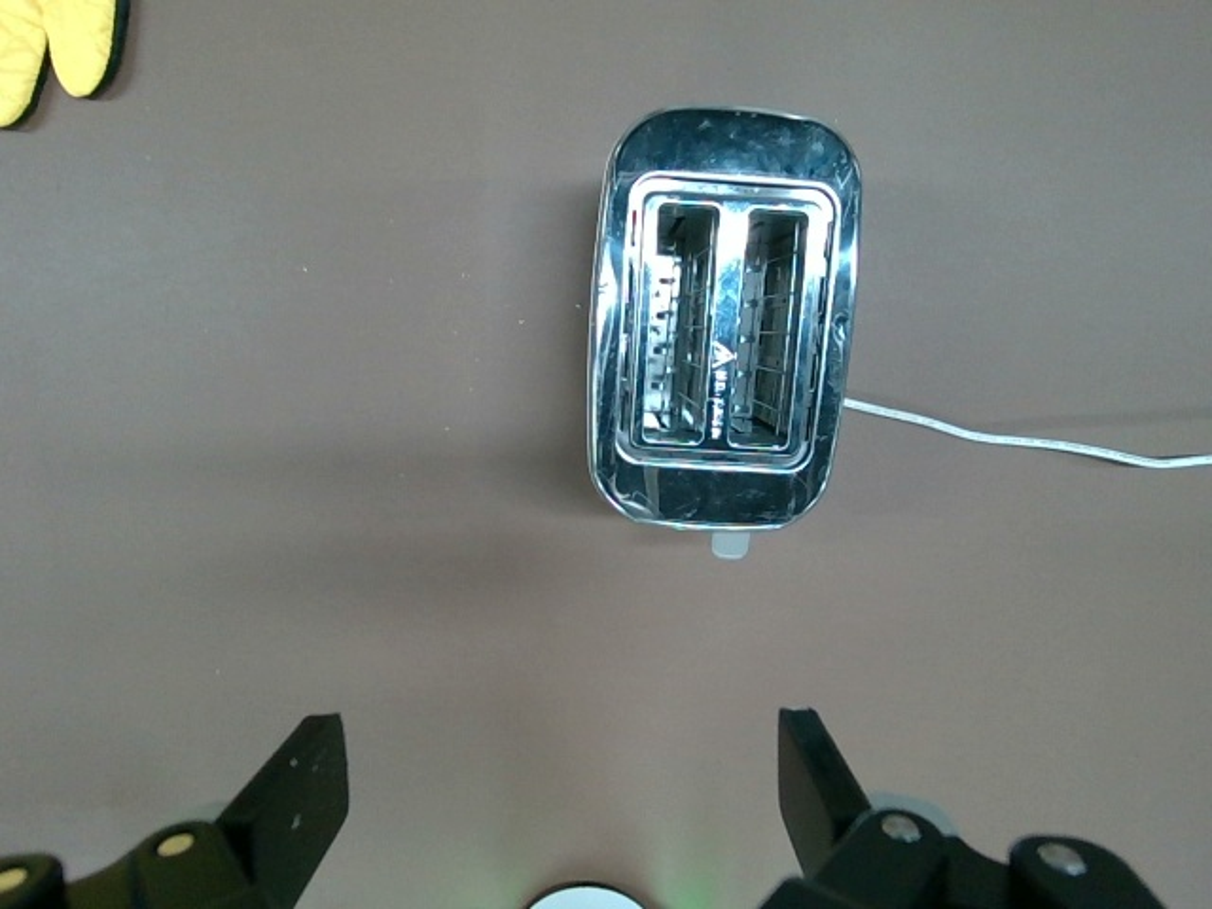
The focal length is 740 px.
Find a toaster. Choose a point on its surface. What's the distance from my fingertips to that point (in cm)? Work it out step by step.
Where the fingertips would meet: at (562, 724), depth ≈ 16.4 cm
Toaster: at (726, 370), depth ≈ 43.4 cm
Forward = object depth - fingertip depth = 43.4 - 16.4 = 27.0 cm
Right of the fingertips ≈ 7.9 cm
Down from the fingertips ≈ -11.1 cm
Total distance = √(forward² + right² + down²) = √(27.0² + 7.9² + (-11.1)²) = 30.2 cm
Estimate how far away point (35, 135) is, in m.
0.58
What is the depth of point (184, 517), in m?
0.63
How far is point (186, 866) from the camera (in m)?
0.10
